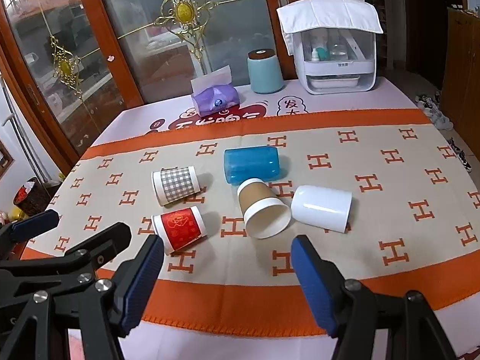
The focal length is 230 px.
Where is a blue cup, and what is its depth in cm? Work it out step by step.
Pixel: (244, 163)
Opposite edges: (224, 168), (278, 161)
Span in the image = √((278 - 224)² + (168 - 161)²) = 54 px
Actual span ≈ 10.1 cm
Distance from the camera = focal length · actual span / span in the image = 230 · 10.1 / 54 = 43.0 cm
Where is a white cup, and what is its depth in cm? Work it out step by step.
Pixel: (316, 206)
Opposite edges: (316, 226), (325, 187)
Span in the image = √((325 - 316)² + (226 - 187)²) = 40 px
Actual span ≈ 6.1 cm
Distance from the camera = focal length · actual span / span in the image = 230 · 6.1 / 40 = 35.1 cm
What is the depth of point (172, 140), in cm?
64.9
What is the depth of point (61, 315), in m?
0.060
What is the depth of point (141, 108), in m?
0.919
